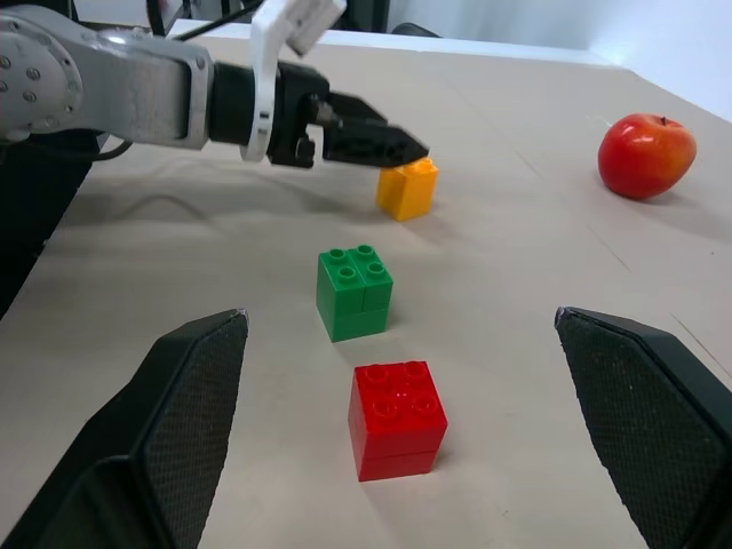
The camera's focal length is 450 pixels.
> what is distance of the red cube @ (397, 418) to the camera
Use cm.
Approximately 17.6 centimetres.
> What distance separates the point at (388, 183) from the red cube @ (397, 418)? Use cm.
Approximately 20.6 centimetres.
> How far is the point at (96, 36) from the point at (678, 158)? Use cm.
Approximately 44.7 centimetres.
> What's the camera's distance to the point at (484, 519)? Use cm.
Approximately 18.5 centimetres.
> Find the difference in distance from the camera, the point at (388, 183) versus the point at (470, 412). Use cm.
Approximately 11.6 centimetres.
> Q: distance between the point at (484, 519) and the point at (208, 408)? Use cm.
Approximately 15.4 centimetres.
